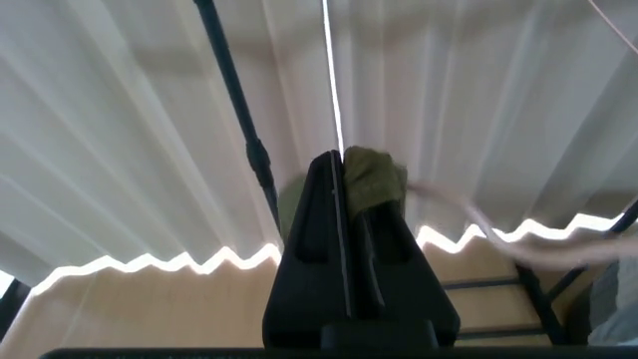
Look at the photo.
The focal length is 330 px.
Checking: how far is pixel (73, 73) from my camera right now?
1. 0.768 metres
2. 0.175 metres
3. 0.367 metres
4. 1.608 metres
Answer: 1.
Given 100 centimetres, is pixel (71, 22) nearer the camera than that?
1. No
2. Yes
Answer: 2.
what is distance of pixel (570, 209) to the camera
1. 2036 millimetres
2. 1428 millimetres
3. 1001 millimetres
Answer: 3.
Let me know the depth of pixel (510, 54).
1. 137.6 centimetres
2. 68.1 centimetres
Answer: 2.
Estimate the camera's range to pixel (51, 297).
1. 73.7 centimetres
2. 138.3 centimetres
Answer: 2.
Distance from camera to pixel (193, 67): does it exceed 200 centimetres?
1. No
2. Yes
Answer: 1.
